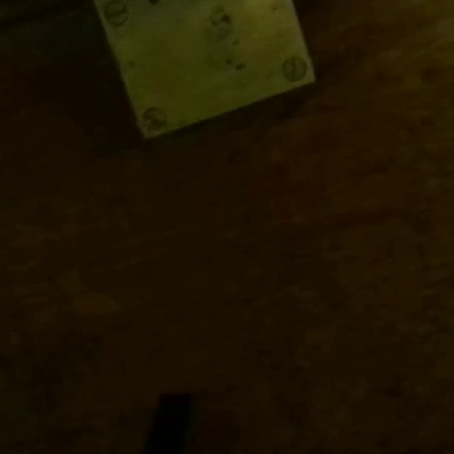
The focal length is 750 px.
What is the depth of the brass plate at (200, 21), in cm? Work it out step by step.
True span: about 7.7 cm
Opposite edges: (118, 62), (291, 2)
Span in the image = sqrt((291 - 118)^2 + (62 - 2)^2) = 183 px
Distance = focal length * true span / span in the image = 750 * 7.7 / 183 = 31.6 cm
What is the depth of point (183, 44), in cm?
31.9
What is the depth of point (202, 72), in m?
0.32
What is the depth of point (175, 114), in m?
0.33
